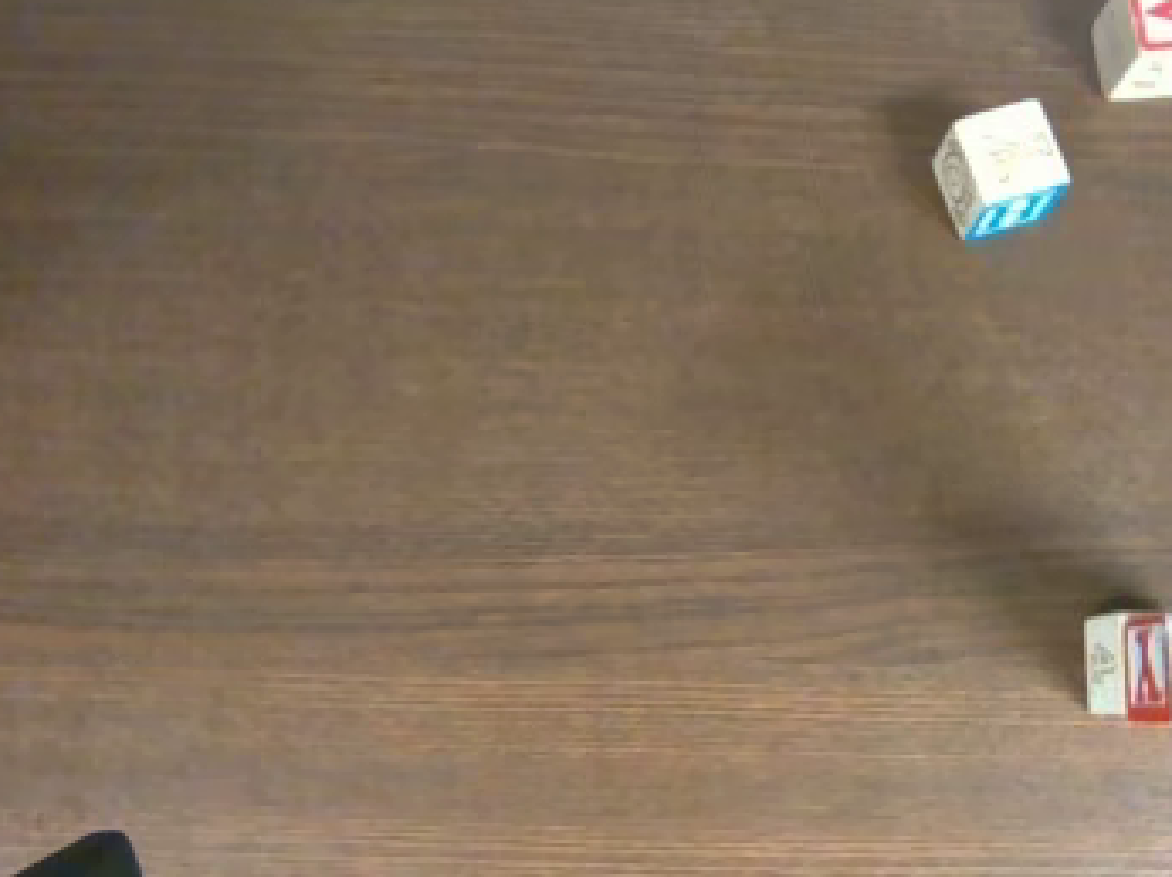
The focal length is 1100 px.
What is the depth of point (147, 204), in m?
0.37
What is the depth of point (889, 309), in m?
0.37
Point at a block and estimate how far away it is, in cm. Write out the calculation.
Pixel: (1000, 157)
Opposite edges: (941, 189), (1057, 151)
Apparent size = sqrt((1057 - 941)**2 + (189 - 151)**2) = 122 px
Actual size ~ 3.8 cm
Depth = focal length * actual size / apparent size = 1100 * 3.8 / 122 = 34.3 cm
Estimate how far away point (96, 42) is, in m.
0.38
